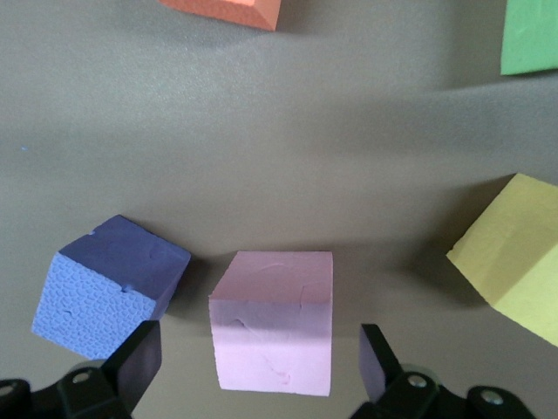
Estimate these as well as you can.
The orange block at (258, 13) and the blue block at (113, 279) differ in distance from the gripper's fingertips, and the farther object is the orange block.
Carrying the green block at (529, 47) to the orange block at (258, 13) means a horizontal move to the left in the frame.
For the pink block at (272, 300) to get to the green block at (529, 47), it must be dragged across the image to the right.
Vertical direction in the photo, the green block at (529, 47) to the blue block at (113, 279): down.
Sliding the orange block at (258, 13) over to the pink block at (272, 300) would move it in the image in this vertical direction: down.
